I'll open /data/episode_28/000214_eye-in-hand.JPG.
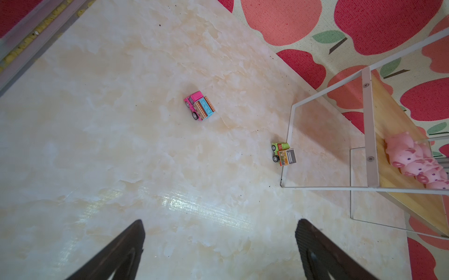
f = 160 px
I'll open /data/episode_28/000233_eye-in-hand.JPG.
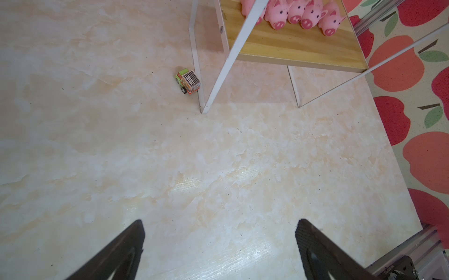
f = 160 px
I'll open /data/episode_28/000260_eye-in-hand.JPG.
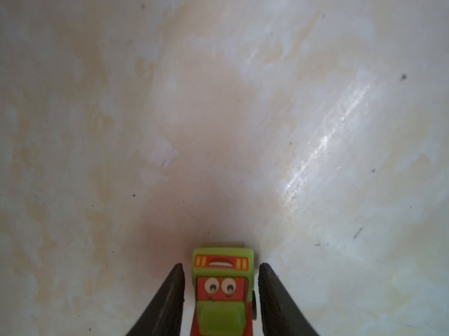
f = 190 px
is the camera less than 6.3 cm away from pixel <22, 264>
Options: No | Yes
No
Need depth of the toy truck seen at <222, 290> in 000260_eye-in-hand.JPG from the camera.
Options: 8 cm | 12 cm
8 cm
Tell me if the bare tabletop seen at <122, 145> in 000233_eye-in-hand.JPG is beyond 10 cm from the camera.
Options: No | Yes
Yes
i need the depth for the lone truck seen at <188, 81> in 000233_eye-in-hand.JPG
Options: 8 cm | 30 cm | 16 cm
30 cm
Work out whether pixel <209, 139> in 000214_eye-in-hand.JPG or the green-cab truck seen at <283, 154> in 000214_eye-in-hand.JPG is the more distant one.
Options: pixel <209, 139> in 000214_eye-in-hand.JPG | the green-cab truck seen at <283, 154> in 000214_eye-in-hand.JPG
the green-cab truck seen at <283, 154> in 000214_eye-in-hand.JPG
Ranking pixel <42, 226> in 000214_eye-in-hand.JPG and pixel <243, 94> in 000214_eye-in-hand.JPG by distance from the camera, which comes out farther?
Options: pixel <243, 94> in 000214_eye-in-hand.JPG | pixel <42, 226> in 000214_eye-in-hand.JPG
pixel <243, 94> in 000214_eye-in-hand.JPG
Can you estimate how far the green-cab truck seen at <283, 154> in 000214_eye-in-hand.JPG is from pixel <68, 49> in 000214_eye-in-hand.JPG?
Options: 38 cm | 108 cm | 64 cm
38 cm
